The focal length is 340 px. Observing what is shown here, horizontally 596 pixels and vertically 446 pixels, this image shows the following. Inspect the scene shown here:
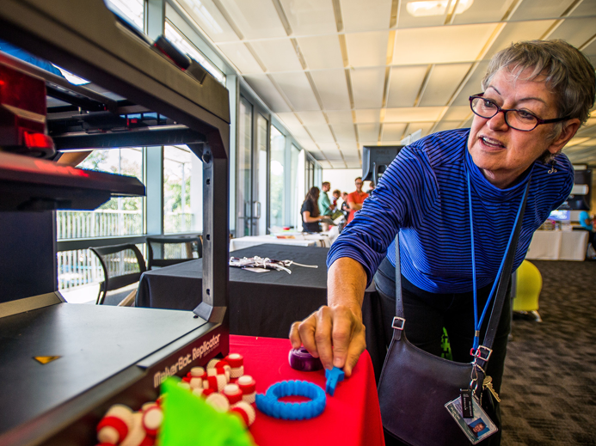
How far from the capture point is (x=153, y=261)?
265 centimetres

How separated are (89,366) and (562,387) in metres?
2.61

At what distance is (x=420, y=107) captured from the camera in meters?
6.46

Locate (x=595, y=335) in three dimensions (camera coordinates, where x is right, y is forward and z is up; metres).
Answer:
(2.59, 3.03, -0.99)

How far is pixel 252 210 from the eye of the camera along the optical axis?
605 centimetres

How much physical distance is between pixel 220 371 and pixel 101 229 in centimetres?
322

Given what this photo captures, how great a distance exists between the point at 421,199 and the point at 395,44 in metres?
3.85

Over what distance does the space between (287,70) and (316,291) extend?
4.26 meters

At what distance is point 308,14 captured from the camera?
11.5 feet

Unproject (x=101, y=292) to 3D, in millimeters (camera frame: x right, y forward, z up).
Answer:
(-1240, 2099, -439)

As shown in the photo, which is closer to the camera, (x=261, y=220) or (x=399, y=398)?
(x=399, y=398)

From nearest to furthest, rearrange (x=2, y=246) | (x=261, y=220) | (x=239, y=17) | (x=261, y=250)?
(x=2, y=246)
(x=261, y=250)
(x=239, y=17)
(x=261, y=220)

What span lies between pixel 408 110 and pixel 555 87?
6296 millimetres

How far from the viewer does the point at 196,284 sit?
1.52 meters

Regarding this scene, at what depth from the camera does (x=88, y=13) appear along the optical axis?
335mm

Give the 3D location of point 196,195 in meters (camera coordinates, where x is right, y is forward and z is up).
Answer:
(-1.36, 4.51, 0.36)

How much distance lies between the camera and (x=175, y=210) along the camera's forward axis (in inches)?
169

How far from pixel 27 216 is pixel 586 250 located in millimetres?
11615

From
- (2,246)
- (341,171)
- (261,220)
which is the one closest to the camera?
(2,246)

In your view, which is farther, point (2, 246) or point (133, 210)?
point (133, 210)

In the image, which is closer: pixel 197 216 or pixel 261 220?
pixel 197 216

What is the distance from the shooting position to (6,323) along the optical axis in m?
0.53

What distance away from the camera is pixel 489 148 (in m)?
0.88
